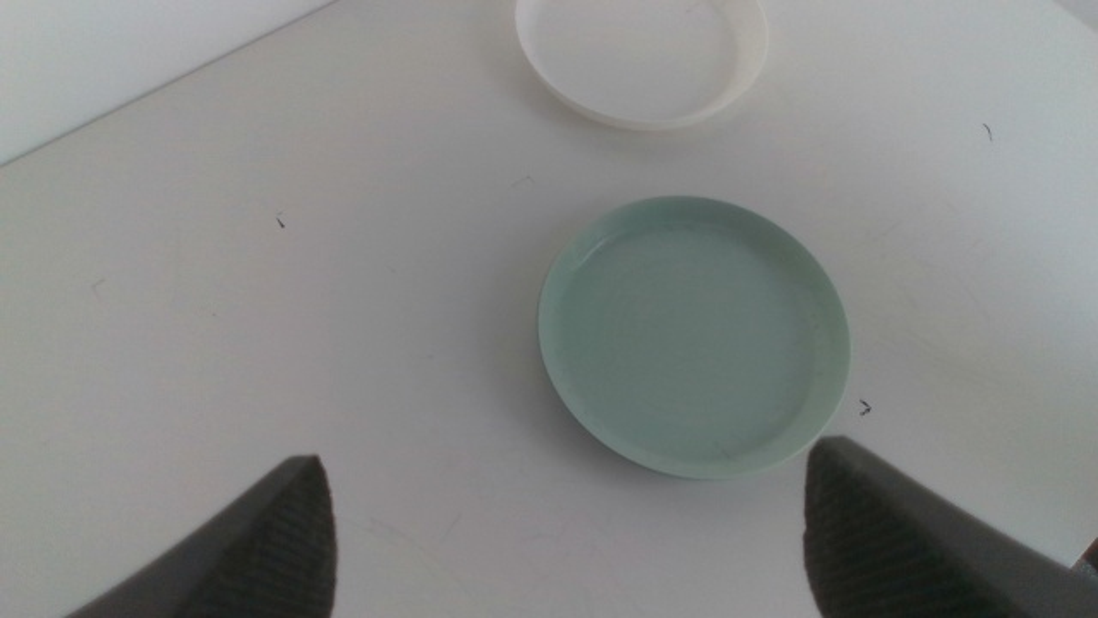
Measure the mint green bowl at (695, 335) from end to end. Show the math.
True size ≈ 18.4 cm
Edge pixels: (539, 338), (848, 338)
Size in the image = 848 - 539 = 309 px
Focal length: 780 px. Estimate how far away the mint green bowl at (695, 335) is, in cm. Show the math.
Distance from the camera = focal length * true size / size in the image = 780 * 18.4 / 309 = 46.4 cm
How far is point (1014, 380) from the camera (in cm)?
48.3
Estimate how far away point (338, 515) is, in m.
0.43
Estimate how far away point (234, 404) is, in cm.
45.6
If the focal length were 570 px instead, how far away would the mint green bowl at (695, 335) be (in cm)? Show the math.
Distance from the camera = focal length * true size / size in the image = 570 * 18.4 / 309 = 33.9 cm
